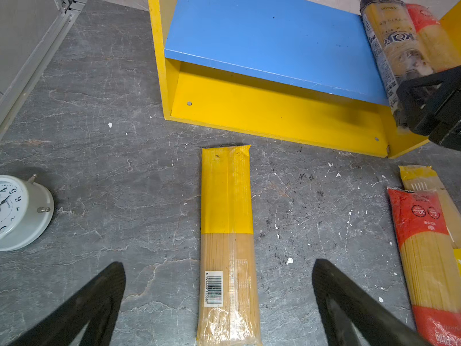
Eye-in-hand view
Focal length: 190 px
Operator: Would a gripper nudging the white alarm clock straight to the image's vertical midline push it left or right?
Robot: right
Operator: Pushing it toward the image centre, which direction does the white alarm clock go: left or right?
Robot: right
